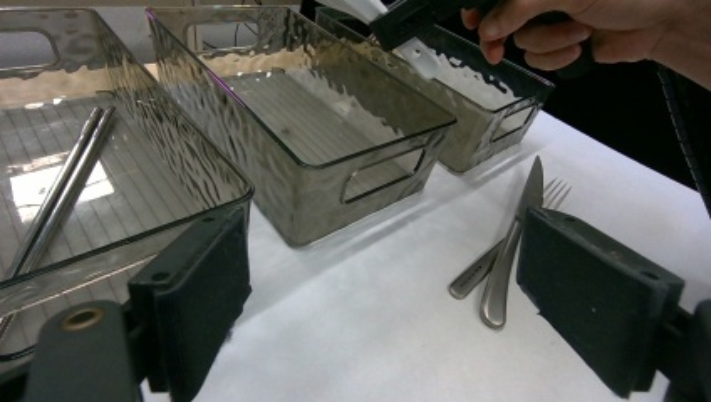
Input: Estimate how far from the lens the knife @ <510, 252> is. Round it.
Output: Maybe 30 cm.
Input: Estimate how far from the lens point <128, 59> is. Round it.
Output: Maybe 27 cm.
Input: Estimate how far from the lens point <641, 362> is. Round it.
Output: Maybe 7 cm.
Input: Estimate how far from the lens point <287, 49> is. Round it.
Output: Maybe 44 cm.
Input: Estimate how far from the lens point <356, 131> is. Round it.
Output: Maybe 39 cm.
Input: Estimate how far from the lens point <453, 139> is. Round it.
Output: Maybe 36 cm.
